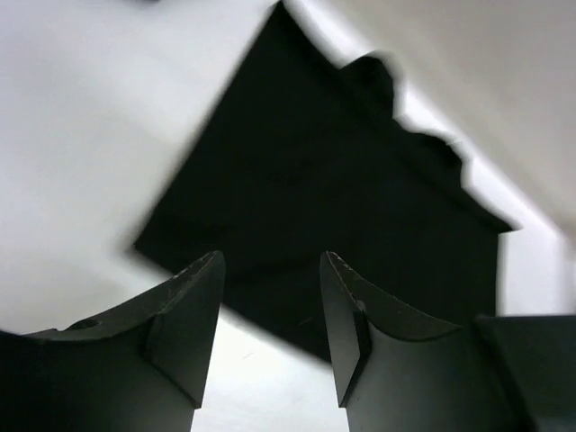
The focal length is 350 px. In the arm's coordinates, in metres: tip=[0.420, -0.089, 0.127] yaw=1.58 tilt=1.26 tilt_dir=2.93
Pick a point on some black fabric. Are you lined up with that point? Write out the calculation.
Black fabric: pixel (302, 168)
Where the gripper would land if lowered straight down: (184, 286)
Offset right in the image ≈ 0.093 m
Offset up in the image ≈ 0.108 m
Image right, in the arm's axes = (cos(yaw), sin(yaw)) = (cos(1.58), sin(1.58)) = (-0.009, 1.000)
Image up, in the arm's axes = (-sin(yaw), cos(yaw)) = (-1.000, -0.009)
Move = offset right · image right + offset up · image up = 0.093 · (-0.009, 1.000) + 0.108 · (-1.000, -0.009) = (-0.109, 0.092) m
Target = tip + move = (0.420, -0.089) + (-0.109, 0.092) = (0.311, 0.003) m
Distance to move = √((-0.109)² + 0.092²) = 0.143 m
Lined up (within 0.02 m)? 0.143 ≥ 0.02, so no
